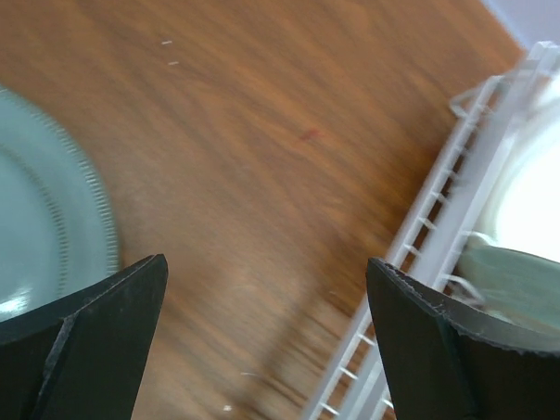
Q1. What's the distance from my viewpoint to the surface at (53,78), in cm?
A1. 24.9cm

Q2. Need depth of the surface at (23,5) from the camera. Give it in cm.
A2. 24.9cm

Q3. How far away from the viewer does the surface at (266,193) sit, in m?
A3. 0.292m

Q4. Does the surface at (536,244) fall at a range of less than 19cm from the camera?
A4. no

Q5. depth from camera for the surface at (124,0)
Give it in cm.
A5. 27.4cm

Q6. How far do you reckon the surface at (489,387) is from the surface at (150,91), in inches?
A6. 10.9in

